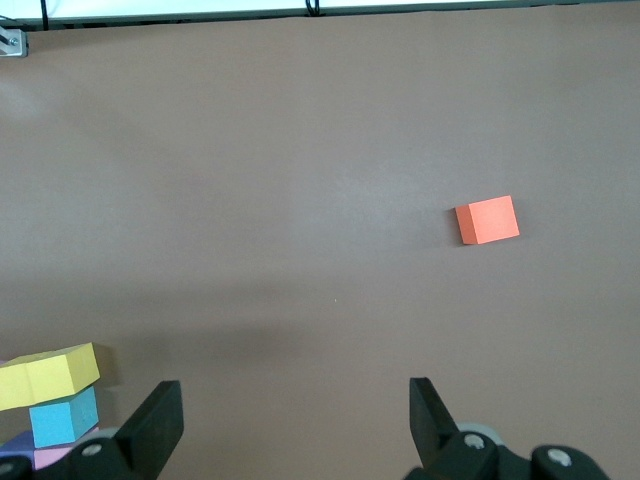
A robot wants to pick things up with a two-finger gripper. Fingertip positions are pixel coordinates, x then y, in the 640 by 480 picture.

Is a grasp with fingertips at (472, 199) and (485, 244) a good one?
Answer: Yes

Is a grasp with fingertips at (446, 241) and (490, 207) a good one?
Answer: No

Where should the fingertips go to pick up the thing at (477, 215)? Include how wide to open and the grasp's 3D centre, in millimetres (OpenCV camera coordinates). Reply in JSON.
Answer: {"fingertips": [[461, 201], [506, 241]], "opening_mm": 90, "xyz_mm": [242, -30, 577]}

